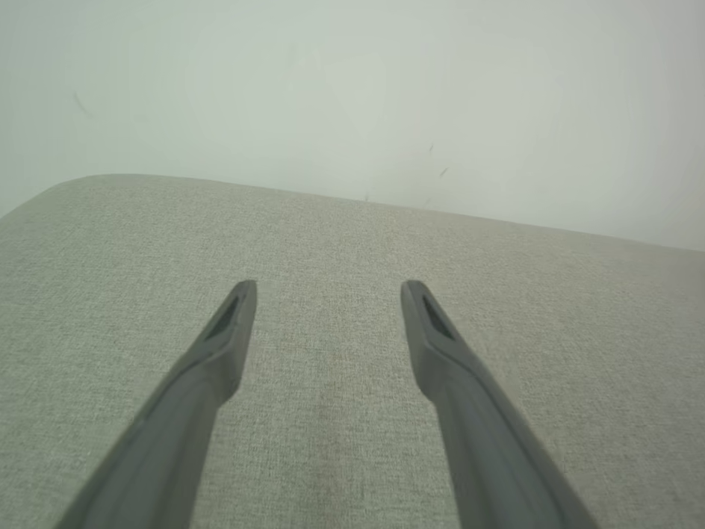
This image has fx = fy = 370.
The depth of the spot at pixel column 186, row 217 is 31.8 centimeters.
In this image, the depth of the spot at pixel column 320, row 57 is roughly 48.9 centimeters.
Measured point to point, the spot at pixel column 376, row 297 and the spot at pixel column 186, row 217 are 18.7 centimeters apart.
Along the camera's viewing axis, the spot at pixel column 160, row 426 is 6.2 centimeters out.
